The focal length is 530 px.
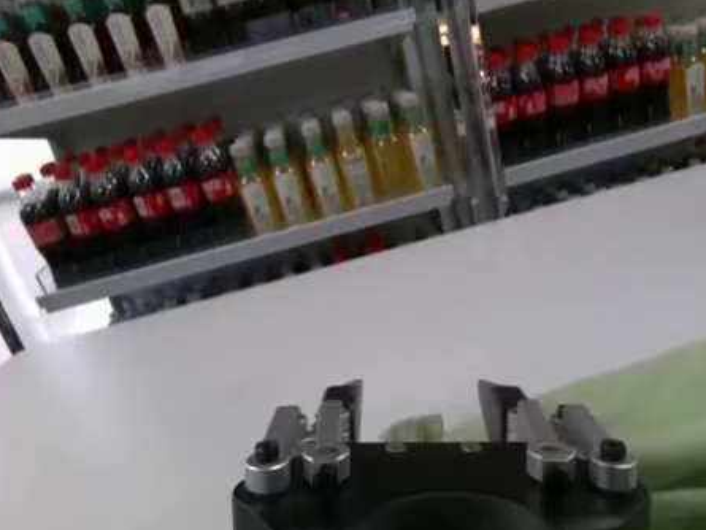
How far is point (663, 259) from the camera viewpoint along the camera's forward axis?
40.3 centimetres

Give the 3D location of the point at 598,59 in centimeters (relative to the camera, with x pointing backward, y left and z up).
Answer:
(-107.4, -52.3, 43.6)

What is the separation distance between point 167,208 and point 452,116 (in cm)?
60.3

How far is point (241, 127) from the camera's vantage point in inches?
54.44

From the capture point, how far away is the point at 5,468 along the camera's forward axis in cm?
38.1

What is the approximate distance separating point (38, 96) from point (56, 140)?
14.33 inches

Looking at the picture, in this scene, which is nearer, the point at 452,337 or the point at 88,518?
the point at 88,518

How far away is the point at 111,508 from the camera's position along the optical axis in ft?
1.015

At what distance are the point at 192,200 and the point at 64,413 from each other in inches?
27.94

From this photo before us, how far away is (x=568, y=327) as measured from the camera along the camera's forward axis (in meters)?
0.352

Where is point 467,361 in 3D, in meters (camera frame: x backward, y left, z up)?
(-0.349, -0.078, -0.065)

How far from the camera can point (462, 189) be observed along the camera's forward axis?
3.439ft

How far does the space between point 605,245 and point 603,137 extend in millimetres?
779

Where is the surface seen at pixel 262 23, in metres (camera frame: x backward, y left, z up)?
(-1.041, 0.175, 0.474)

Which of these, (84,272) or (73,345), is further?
(84,272)

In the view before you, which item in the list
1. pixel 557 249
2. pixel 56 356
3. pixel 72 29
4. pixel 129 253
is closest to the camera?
pixel 557 249

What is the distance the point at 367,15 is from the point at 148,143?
1.775ft

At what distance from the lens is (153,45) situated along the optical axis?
1048mm

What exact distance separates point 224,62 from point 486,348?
86.1 centimetres

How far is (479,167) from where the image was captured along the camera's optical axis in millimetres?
996

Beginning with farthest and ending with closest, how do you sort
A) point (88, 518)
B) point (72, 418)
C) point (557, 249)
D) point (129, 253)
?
1. point (129, 253)
2. point (557, 249)
3. point (72, 418)
4. point (88, 518)

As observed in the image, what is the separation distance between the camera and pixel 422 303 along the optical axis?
445 mm

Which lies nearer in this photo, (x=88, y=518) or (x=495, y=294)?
(x=88, y=518)
